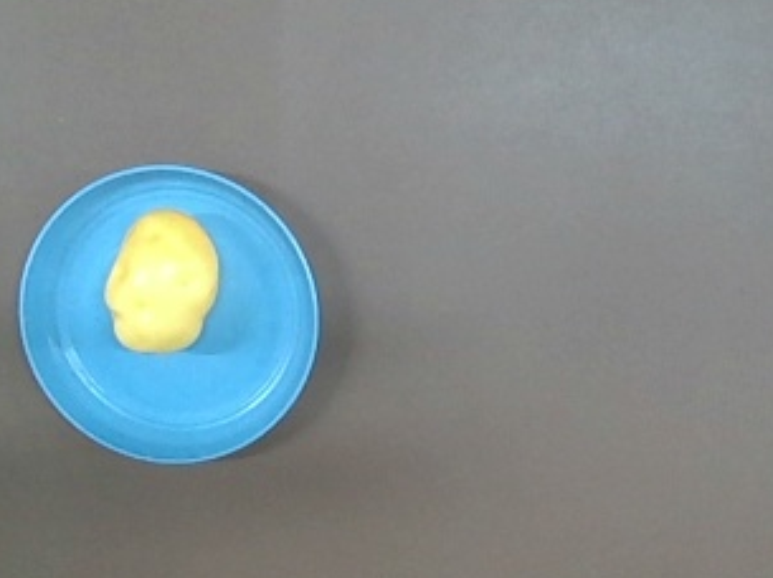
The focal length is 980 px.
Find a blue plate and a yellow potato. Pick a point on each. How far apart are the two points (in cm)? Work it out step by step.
Blue plate: pixel (193, 404), depth ≈ 67.0 cm
Yellow potato: pixel (166, 275), depth ≈ 61.3 cm
Gap in the image plane ≈ 8.5 cm
Depth gap = 67.0 - 61.3 = 5.7 cm
Total distance = √(gap in the image plane² + depth gap²) = √(8.5² + 5.7²) = 10.2 cm
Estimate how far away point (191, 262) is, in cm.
61.9
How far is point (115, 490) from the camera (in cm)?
68.4
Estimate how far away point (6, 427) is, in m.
0.678
